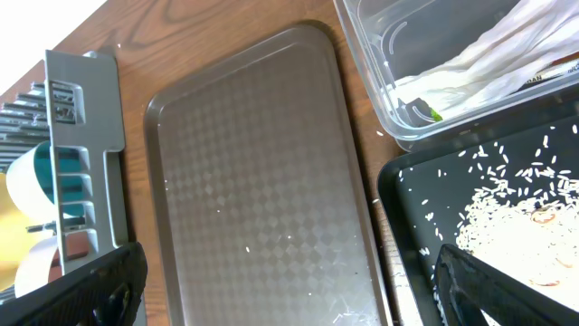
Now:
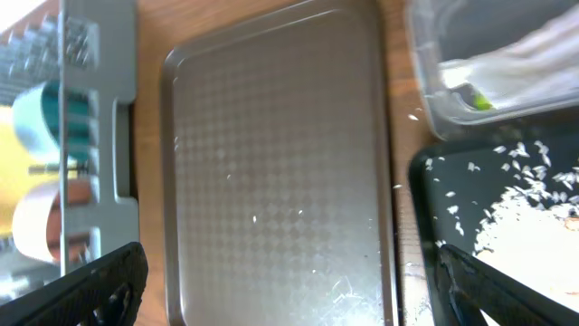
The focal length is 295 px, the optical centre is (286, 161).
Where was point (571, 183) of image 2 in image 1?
[532, 178]
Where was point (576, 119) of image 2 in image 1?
[522, 117]
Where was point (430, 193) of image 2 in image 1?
[405, 203]
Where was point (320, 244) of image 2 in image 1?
[312, 267]
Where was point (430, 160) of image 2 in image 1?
[401, 172]
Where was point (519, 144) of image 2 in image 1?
[480, 147]
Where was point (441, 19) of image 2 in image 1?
[390, 40]
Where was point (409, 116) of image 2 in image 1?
[376, 133]
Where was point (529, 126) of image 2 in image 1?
[485, 129]
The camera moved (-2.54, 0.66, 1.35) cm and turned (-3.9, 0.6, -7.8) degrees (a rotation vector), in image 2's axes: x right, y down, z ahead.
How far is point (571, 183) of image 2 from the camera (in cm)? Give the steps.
In image 1: (532, 178)
Lens distortion: small
Without the rotation = (532, 178) rotated by (3.9, -0.6, 7.8) degrees = (522, 190)
Shift in x = 522 - 571 = -49 px
Pixels from centre = 522 - 286 = 236 px
Depth = (focal length * move right - pixels from centre * move ahead) / shift = (295 * (-2.54) - 236 * 1.35) / (-49) = (-749.3 - 318.6) / (-49) = -1067.9 / (-49) = 21.8 cm
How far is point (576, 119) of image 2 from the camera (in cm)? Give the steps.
In image 1: (522, 117)
Lens distortion: small
Without the rotation = (522, 117) rotated by (3.9, -0.6, 7.8) degrees = (524, 129)
Shift in x = 524 - 576 = -52 px
Pixels from centre = 524 - 286 = 238 px
Depth = (focal length * move right - pixels from centre * move ahead) / shift = (295 * (-2.54) - 238 * 1.35) / (-52) = (-749.3 - 321.3) / (-52) = -1070.6 / (-52) = 20.6 cm
